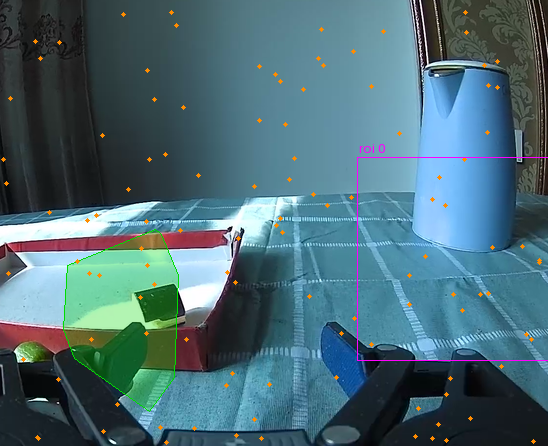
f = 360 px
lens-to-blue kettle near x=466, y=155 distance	390mm
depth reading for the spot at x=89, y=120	1319mm
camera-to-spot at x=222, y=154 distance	1235mm
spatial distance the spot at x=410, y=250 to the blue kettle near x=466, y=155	133mm
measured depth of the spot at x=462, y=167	395mm
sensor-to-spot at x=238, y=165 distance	1231mm
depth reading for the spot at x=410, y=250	413mm
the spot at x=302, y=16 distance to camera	1027mm
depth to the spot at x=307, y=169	1172mm
